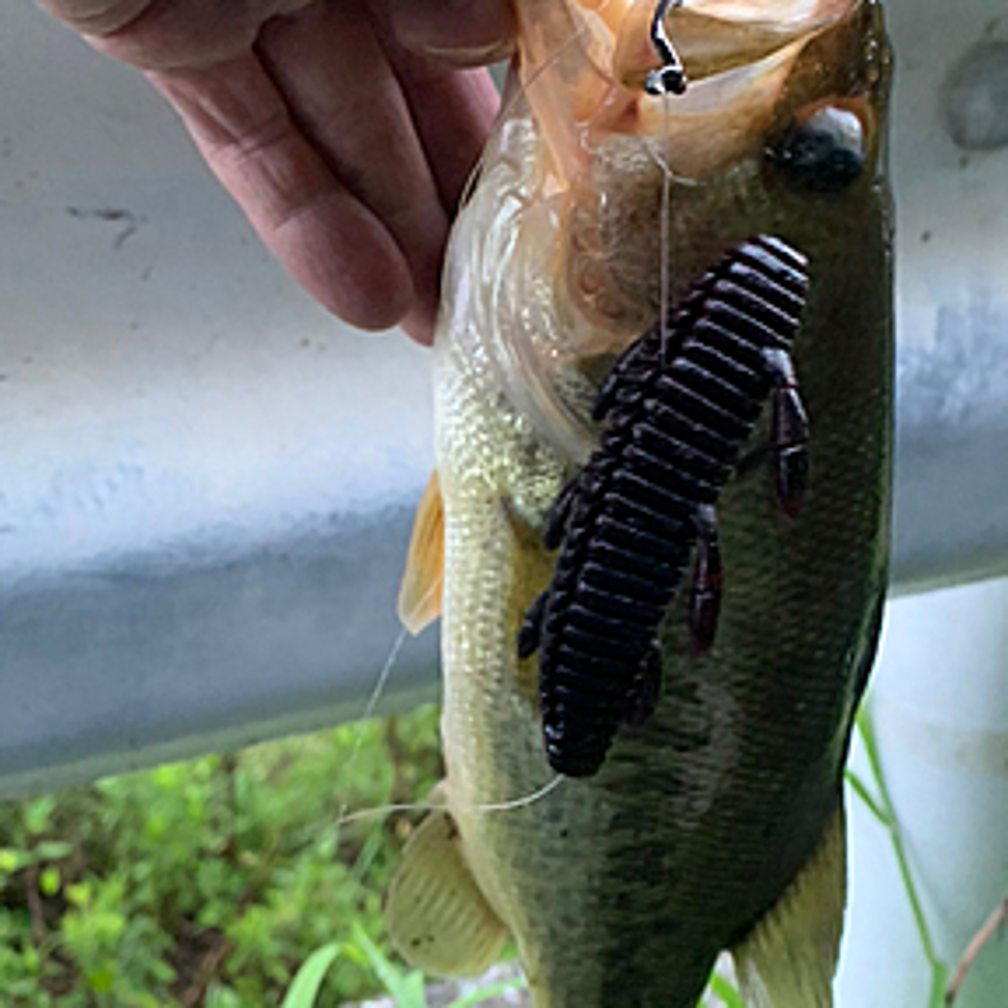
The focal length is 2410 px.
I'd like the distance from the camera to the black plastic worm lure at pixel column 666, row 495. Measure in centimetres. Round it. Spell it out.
thirty-nine centimetres
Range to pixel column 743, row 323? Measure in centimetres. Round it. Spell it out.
forty centimetres
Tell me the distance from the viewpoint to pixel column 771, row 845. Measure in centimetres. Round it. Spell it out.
forty-eight centimetres
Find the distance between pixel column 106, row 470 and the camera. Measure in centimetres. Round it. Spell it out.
fifty centimetres
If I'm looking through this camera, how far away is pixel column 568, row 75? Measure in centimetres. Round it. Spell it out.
forty-four centimetres
